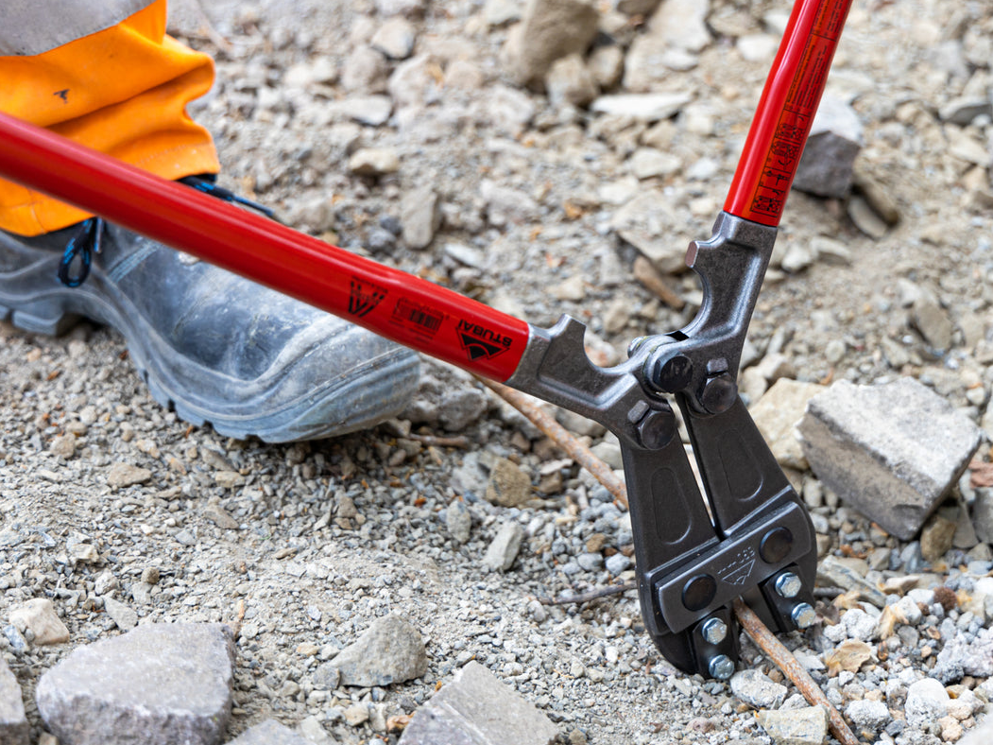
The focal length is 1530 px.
What depth would a depth sensor at the camera report for the concrete block at (x=887, y=449) (cm)? Just the number. Answer: 92.0
Is the separation between the paving stone at (x=144, y=690) and the camera under 40 cm? Answer: No
Work out which of the surface at (x=731, y=611) and the surface at (x=293, y=47) is closer to the camera. Answer: surface at (x=731, y=611)
Work out which of the surface at (x=239, y=440) and the surface at (x=703, y=162) is closer to the camera. Answer: surface at (x=239, y=440)
